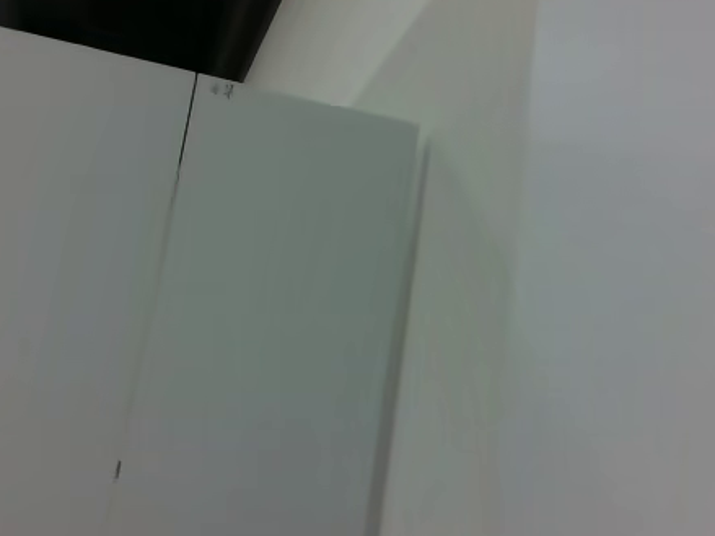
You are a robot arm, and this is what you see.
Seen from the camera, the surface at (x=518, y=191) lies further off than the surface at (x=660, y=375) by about 0.4 m.
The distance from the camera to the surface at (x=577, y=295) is 0.9 m.
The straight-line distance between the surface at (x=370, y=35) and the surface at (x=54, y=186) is 0.9 m.
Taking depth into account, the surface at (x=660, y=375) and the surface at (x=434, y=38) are 1.0 m apart.
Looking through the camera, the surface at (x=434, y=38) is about 1.7 m away.
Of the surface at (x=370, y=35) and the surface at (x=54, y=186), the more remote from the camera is the surface at (x=370, y=35).
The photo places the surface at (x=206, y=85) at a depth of 1.7 m.
